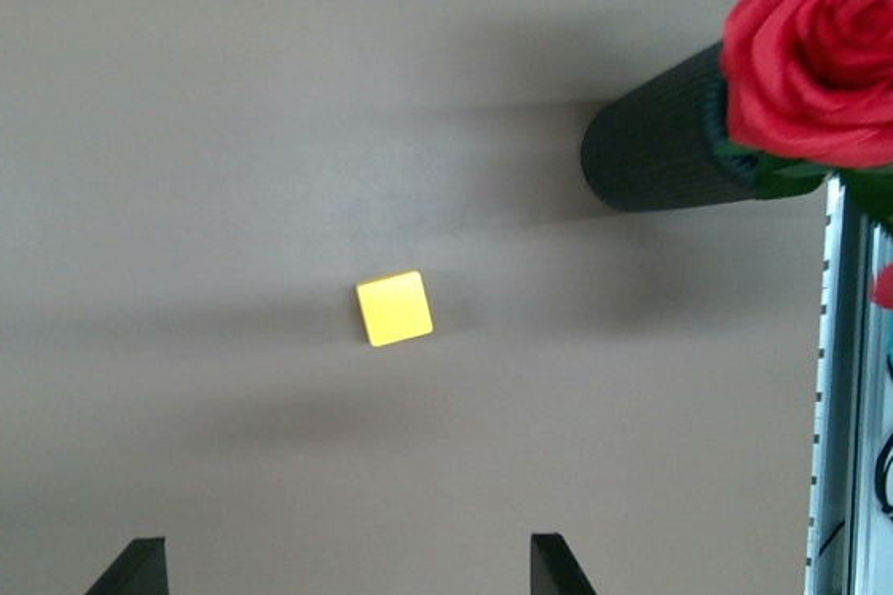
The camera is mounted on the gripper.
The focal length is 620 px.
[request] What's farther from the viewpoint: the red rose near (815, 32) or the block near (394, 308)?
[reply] block
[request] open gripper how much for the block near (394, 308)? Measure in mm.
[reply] 54
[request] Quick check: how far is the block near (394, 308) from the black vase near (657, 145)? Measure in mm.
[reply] 215
